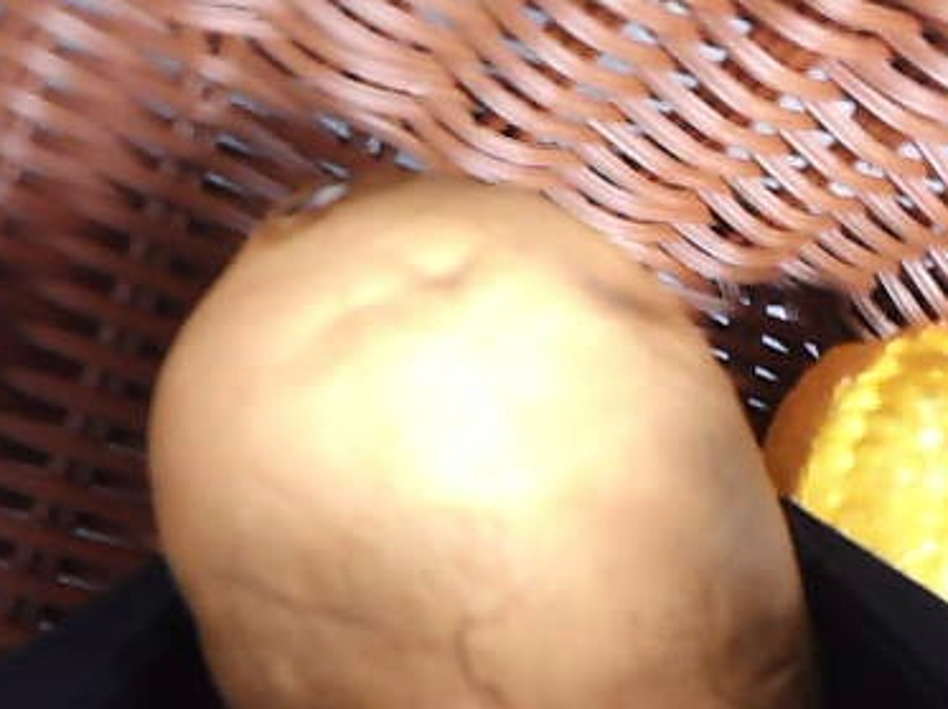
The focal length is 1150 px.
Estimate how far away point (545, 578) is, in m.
0.090
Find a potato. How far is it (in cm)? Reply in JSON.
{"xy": [474, 583], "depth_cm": 8.9}
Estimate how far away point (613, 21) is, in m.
0.191
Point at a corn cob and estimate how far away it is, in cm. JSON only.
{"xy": [936, 481], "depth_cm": 18.1}
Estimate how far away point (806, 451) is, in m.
0.187
